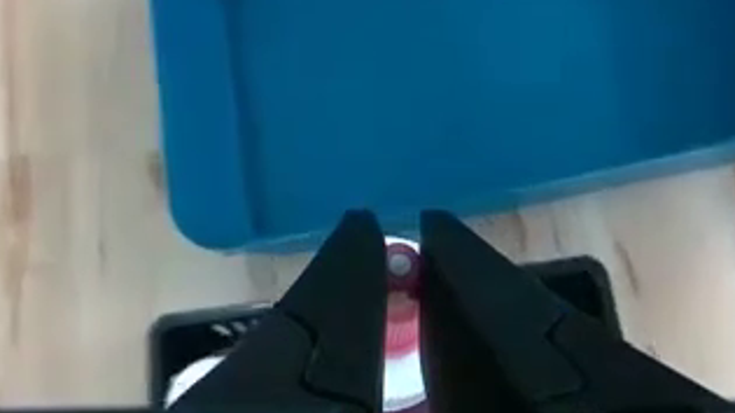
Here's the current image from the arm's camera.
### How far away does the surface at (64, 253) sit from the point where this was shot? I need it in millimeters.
I'd estimate 332 mm.

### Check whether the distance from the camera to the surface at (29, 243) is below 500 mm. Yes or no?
Yes.

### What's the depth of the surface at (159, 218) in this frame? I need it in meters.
0.330 m.

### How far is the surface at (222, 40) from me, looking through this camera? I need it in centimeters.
It's roughly 34.1 cm from the lens.

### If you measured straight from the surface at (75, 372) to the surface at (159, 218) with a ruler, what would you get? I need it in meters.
About 0.072 m, straight-line.

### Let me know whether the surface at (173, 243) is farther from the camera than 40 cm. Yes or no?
No.

